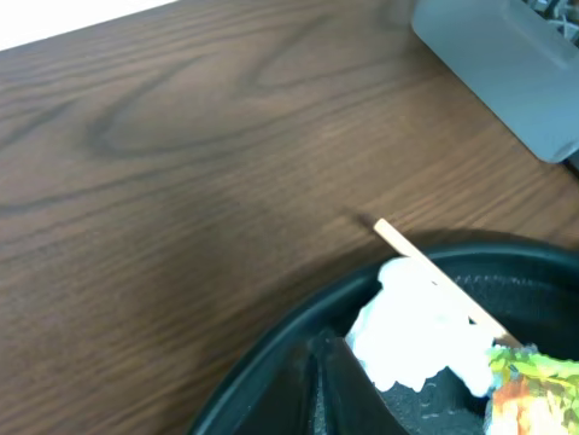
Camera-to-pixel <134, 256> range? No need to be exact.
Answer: The distance from the camera to pixel <134, 256> is 22 cm.
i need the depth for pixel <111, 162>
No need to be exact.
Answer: From the lens, pixel <111, 162> is about 25 cm away.
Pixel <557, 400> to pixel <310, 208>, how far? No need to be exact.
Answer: The distance of pixel <557, 400> from pixel <310, 208> is about 16 cm.
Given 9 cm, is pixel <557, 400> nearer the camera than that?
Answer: No
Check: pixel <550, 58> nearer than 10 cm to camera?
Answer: No
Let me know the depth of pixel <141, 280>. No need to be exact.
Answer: Seen from the camera, pixel <141, 280> lies at a depth of 22 cm.
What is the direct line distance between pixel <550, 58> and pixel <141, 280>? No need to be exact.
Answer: distance from pixel <550, 58> to pixel <141, 280> is roughly 27 cm
